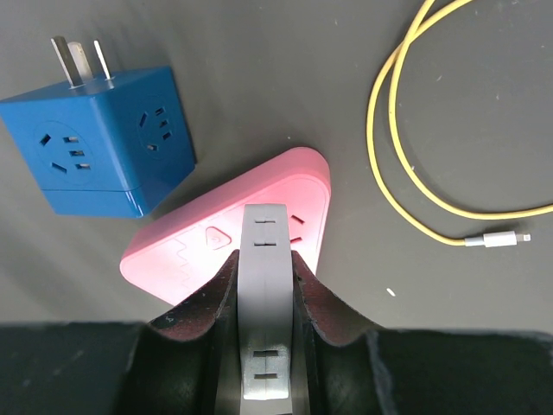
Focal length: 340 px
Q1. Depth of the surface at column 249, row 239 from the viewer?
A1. Somewhere near 4.5 inches.

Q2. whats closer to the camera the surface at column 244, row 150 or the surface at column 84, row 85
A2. The surface at column 84, row 85 is closer.

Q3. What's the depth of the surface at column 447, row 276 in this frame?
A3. I'd estimate 8.1 inches.

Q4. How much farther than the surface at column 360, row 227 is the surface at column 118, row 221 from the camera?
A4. It's 2.0 inches deeper.

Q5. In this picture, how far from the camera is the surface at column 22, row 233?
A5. It's 11.5 inches away.

